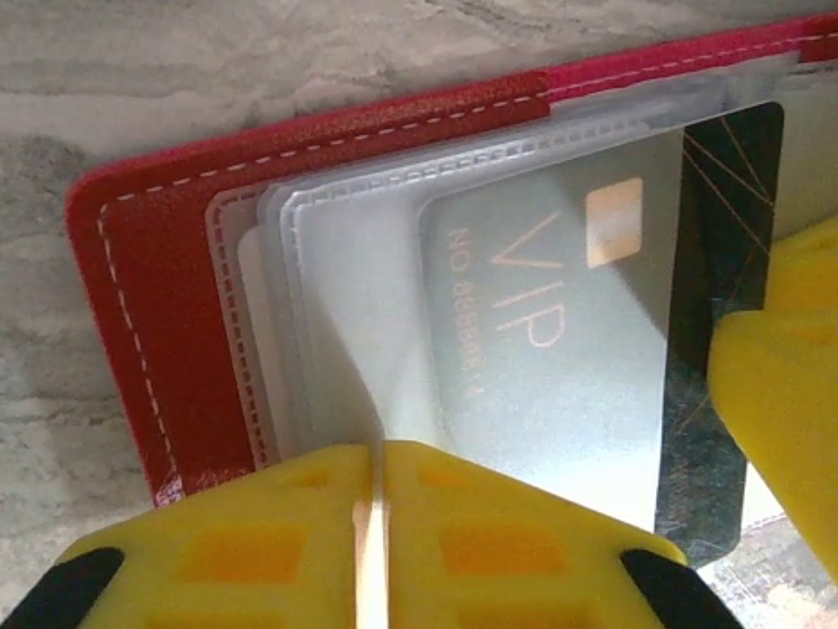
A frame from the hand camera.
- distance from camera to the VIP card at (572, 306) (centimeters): 9.6
